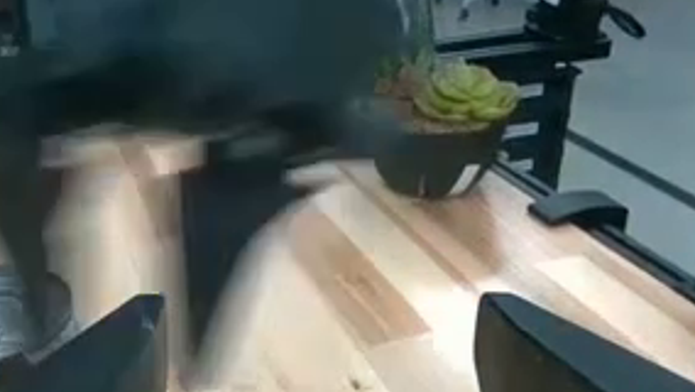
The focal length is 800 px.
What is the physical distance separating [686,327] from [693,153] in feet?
8.515

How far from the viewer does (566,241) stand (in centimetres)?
51.1

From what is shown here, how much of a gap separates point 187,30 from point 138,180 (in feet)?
1.380

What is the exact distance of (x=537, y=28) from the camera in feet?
2.852

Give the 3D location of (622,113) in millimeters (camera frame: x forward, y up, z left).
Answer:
(3163, 316, -1044)

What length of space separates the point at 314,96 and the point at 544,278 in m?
0.311

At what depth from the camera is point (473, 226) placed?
525mm

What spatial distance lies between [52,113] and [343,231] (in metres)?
0.334

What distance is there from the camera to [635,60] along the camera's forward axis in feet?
12.454

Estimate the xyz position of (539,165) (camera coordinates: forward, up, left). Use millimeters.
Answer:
(876, 33, -202)

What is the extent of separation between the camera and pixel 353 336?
0.413 m

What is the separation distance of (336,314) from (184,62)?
27.2 cm

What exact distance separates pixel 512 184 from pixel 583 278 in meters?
0.128

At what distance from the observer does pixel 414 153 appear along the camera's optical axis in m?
0.537

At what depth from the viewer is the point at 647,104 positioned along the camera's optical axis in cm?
324.5

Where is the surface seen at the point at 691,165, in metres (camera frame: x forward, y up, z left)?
(2.733, 0.102, -1.120)

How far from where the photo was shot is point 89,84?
188 millimetres

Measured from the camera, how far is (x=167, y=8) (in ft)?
0.575
